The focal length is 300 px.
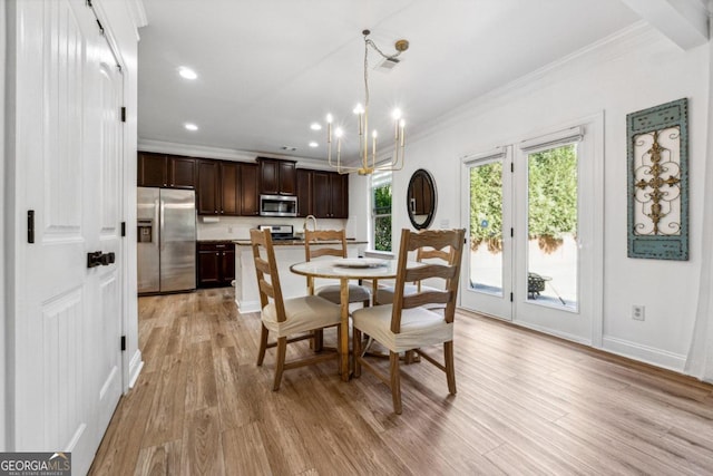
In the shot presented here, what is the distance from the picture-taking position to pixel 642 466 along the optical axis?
1.29 m

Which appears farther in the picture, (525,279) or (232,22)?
(525,279)

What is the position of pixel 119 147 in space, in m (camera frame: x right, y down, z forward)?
(-1.42, -0.54, 1.78)

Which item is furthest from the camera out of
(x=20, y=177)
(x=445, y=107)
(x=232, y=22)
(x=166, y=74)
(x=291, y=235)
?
(x=291, y=235)

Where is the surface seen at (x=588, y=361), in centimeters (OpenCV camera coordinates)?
(183, 98, 234)

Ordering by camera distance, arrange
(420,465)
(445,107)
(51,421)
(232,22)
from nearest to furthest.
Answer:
1. (51,421)
2. (420,465)
3. (232,22)
4. (445,107)

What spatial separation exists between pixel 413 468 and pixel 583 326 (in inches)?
91.4

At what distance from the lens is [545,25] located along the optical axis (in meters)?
2.27

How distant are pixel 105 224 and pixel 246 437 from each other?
128 cm

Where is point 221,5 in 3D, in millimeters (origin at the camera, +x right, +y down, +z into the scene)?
(-938, -1614, 2057)

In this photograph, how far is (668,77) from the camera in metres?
2.21

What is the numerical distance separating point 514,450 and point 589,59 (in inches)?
123

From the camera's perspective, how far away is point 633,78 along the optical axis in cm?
238

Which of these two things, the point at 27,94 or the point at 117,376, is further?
the point at 117,376

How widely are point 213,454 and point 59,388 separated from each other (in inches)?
27.2

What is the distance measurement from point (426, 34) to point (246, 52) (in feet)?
5.10

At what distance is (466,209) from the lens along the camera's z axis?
12.7 ft

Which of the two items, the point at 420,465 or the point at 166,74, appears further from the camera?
the point at 166,74

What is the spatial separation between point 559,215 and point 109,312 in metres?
3.64

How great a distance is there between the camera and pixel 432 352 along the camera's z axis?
99.5 inches

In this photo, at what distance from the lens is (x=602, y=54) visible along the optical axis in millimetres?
2531

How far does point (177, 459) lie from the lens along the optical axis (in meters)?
1.32

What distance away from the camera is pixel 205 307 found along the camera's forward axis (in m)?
4.02
